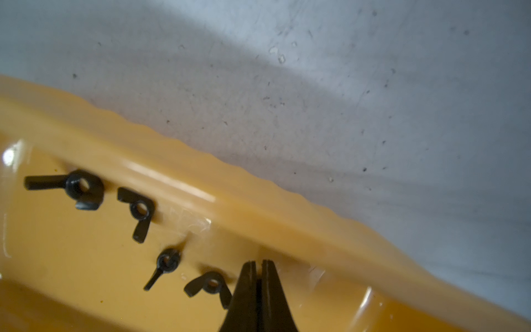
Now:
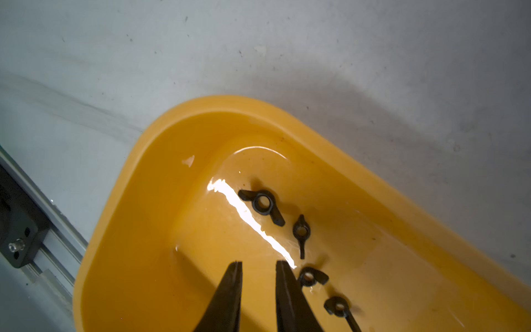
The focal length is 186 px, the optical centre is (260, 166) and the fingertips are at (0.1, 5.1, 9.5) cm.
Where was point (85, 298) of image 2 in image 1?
out of view
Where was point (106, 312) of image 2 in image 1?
out of view
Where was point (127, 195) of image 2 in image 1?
out of view
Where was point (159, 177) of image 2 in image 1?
out of view
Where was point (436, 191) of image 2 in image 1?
[276, 118]
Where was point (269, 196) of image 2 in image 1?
[85, 177]
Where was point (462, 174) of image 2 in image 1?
[295, 89]
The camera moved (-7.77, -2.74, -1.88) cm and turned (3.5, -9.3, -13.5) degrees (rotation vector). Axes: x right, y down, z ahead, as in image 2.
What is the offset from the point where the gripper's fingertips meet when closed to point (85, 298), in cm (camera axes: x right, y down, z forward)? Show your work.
Same point in image 1: out of view, so can't triangulate
Depth: about 9.6 cm
Right of the camera: about -9.0 cm
Down from the camera: about 6.4 cm
Offset = (right, down, depth) - fingertips = (-9.0, 6.4, 9.6) - (0.1, 5.1, 9.5) = (-9.1, 1.3, 0.1) cm
Would the fingertips close on that exact spot? no
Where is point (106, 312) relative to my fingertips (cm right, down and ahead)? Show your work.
Same point in image 1: out of view, so can't triangulate
Depth: about 10.5 cm
Right of the camera: about -8.7 cm
Down from the camera: about 7.7 cm
Offset = (right, down, depth) - fingertips = (-8.7, 7.7, 10.5) - (0.1, 5.1, 9.5) = (-8.8, 2.6, 1.0) cm
Would the fingertips close on that exact spot? no
